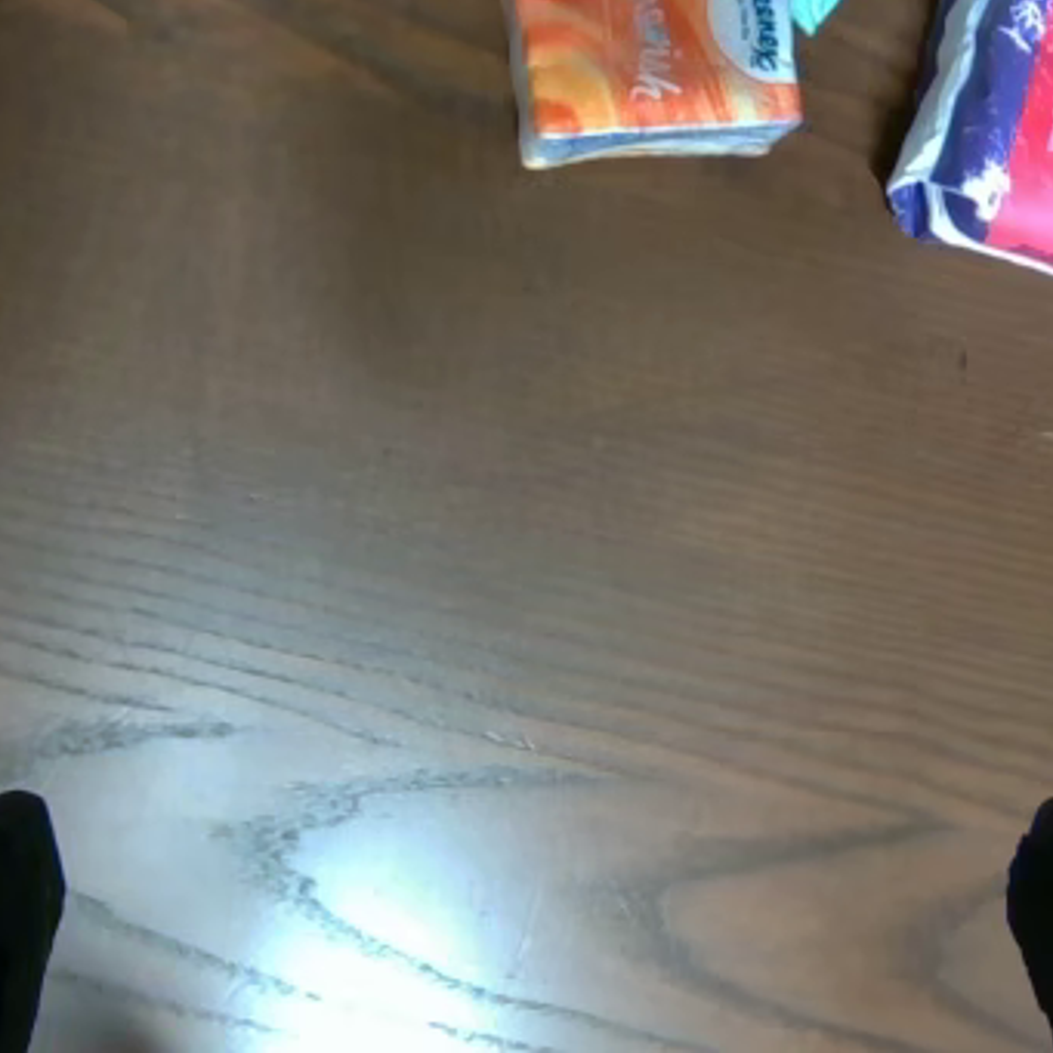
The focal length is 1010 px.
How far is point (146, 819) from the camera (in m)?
0.287
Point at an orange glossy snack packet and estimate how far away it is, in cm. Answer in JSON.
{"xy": [650, 23], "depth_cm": 25.6}
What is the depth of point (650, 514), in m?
0.299
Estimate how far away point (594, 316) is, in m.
0.291
